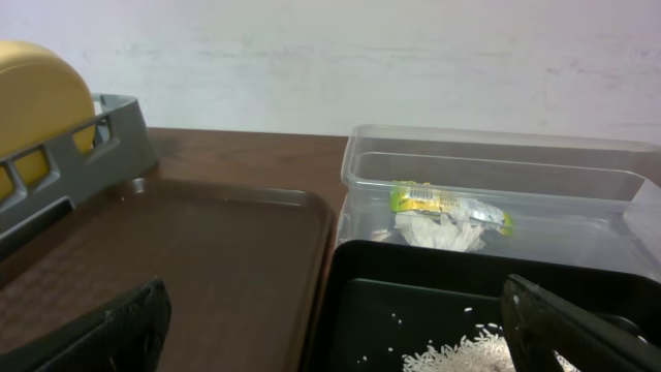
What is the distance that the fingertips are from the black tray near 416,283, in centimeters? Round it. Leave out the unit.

24

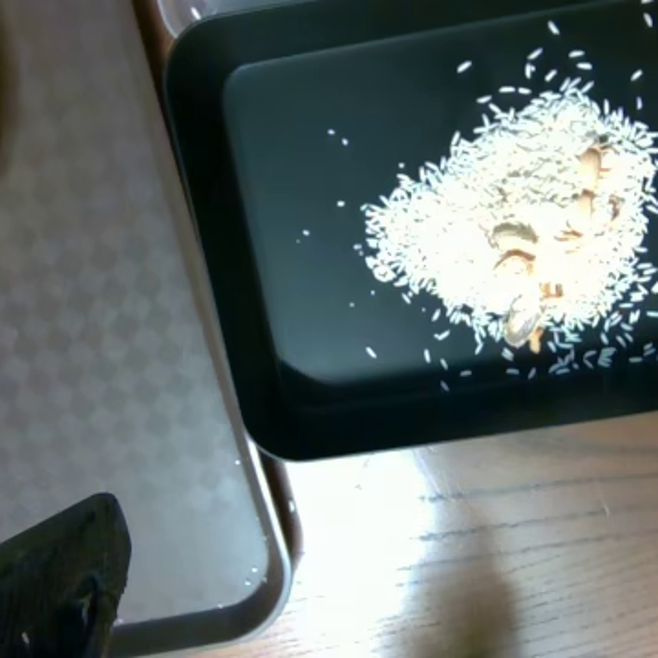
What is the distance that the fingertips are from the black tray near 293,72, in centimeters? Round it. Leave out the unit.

23

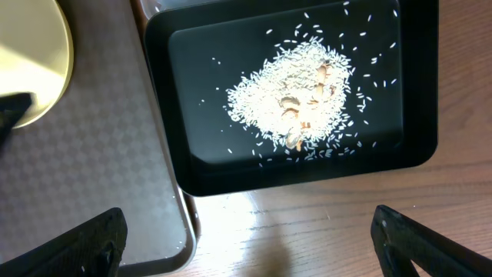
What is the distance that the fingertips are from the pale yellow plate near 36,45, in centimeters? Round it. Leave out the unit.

32

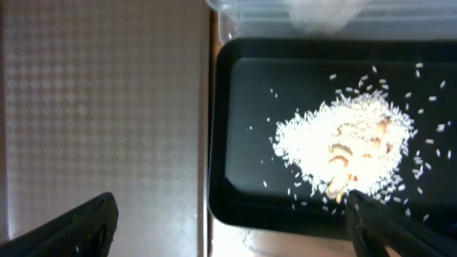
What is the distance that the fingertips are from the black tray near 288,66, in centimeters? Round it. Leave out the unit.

20

